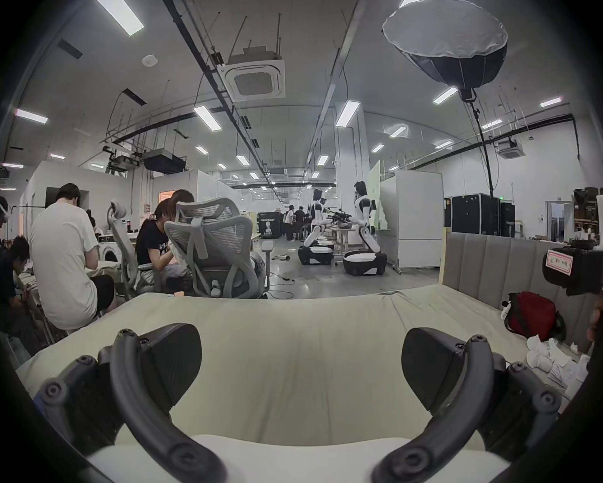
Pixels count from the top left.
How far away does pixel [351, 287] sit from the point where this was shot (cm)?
237.2
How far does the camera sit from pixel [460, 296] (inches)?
29.5
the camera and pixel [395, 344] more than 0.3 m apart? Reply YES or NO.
YES
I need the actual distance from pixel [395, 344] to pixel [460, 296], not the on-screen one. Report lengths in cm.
62.0
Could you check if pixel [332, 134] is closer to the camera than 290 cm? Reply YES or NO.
NO
